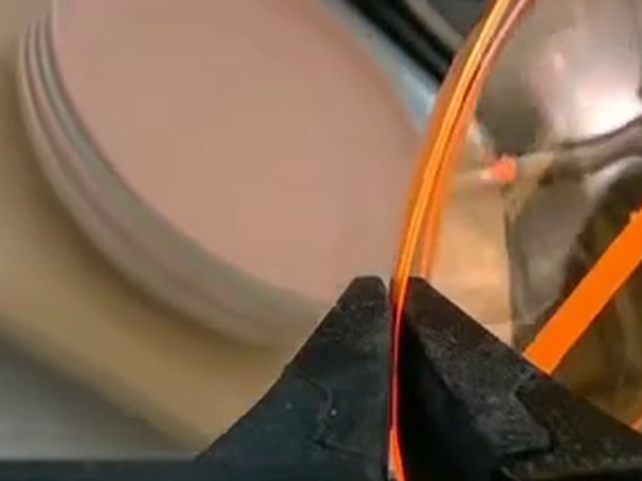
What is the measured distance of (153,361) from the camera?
10.67 inches

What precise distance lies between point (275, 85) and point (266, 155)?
0.168ft

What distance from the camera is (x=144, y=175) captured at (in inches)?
9.63

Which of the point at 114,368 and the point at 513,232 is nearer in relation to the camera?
the point at 513,232

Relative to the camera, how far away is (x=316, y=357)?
7.9 cm

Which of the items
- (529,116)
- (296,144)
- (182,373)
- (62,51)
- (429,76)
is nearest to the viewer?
(529,116)

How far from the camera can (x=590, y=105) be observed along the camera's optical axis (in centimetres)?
15.0

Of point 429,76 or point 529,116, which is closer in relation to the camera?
point 529,116

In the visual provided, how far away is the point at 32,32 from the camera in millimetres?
252

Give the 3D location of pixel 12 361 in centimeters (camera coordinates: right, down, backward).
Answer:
(-11.7, 4.6, -28.2)

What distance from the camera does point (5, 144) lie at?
274 millimetres

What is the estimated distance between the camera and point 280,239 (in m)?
0.301

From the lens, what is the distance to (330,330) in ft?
0.287

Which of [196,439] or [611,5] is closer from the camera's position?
[611,5]

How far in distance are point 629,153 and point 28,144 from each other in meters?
0.218

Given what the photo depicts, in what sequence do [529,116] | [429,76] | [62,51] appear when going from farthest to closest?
1. [429,76]
2. [62,51]
3. [529,116]

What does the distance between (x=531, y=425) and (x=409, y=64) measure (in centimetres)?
67.7

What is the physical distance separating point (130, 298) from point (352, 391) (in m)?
0.219

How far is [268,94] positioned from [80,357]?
166mm

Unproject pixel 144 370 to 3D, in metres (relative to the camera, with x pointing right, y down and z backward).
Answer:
(-0.063, 0.046, -0.266)

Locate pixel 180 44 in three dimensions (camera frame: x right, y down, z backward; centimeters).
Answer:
(-6.5, -9.0, -33.3)

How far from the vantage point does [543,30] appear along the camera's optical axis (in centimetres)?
13.9

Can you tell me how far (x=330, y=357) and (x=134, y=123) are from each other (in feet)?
0.727
